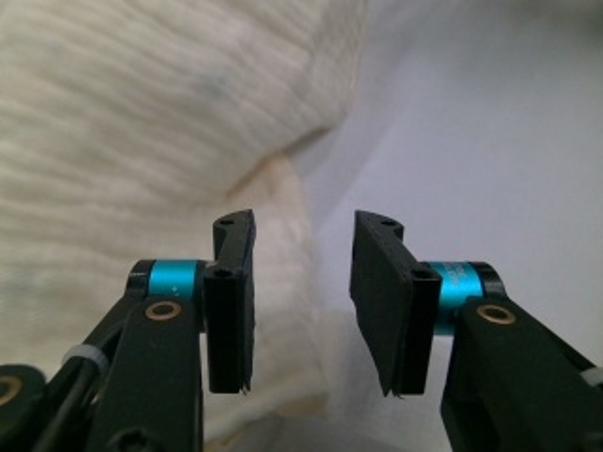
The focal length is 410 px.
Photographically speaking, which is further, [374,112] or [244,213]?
[374,112]

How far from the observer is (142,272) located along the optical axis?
0.081 metres

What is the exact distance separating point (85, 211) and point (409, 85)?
172 millimetres

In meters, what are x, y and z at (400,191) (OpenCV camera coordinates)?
(0.042, -0.015, 0.181)

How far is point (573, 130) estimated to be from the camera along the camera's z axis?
215mm

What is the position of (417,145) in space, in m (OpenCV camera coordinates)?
(0.054, -0.038, 0.198)

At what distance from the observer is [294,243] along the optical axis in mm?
153

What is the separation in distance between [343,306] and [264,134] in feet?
0.258

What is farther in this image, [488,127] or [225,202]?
[488,127]

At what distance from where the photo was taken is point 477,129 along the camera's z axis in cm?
20.9

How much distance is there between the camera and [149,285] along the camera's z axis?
0.079 metres

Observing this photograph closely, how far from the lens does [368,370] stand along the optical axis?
0.446 ft

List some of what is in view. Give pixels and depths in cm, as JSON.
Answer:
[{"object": "cloth", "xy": [147, 161], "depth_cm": 16.4}]

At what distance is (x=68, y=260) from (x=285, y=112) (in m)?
0.105

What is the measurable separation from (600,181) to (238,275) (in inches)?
7.59

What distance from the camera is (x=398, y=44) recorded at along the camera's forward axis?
24.4cm

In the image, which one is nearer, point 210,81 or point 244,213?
point 244,213

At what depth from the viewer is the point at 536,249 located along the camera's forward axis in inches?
6.74
